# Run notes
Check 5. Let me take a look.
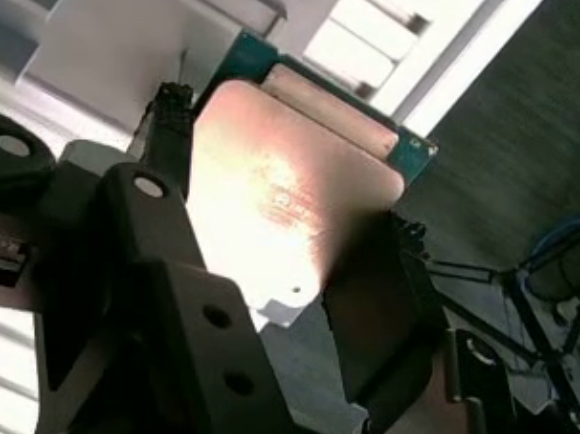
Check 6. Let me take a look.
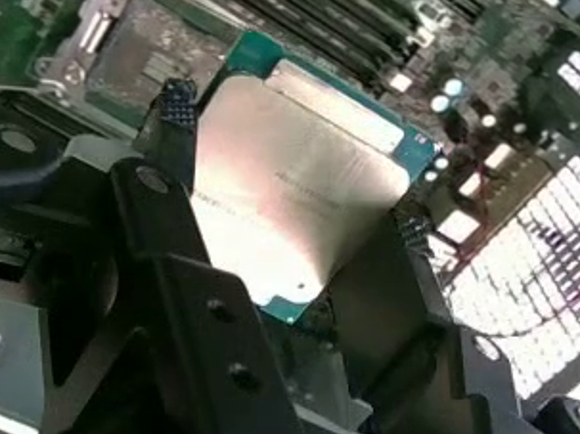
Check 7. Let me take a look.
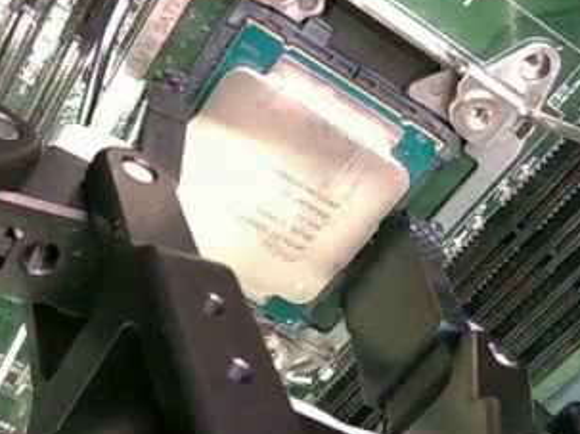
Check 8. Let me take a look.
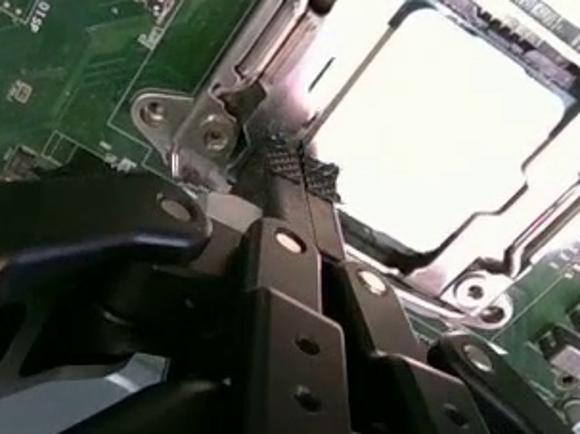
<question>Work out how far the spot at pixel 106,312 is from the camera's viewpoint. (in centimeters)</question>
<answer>About 10.5 centimetres</answer>
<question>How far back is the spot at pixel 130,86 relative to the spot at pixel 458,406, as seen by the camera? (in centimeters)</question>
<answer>About 5.8 centimetres</answer>
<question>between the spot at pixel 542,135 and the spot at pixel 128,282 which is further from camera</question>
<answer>The spot at pixel 542,135</answer>
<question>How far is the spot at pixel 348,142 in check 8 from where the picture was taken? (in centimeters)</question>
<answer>About 15.3 centimetres</answer>
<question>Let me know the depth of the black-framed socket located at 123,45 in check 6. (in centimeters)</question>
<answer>About 33.4 centimetres</answer>
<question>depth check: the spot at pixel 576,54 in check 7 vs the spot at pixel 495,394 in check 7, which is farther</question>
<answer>The spot at pixel 576,54 in check 7</answer>
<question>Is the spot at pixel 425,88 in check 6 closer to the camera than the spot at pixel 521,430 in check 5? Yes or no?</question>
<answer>No</answer>
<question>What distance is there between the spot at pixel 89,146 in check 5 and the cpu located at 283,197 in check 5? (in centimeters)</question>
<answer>About 4.2 centimetres</answer>
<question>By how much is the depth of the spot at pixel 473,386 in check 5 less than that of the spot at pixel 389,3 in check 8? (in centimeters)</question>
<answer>3.3 centimetres</answer>
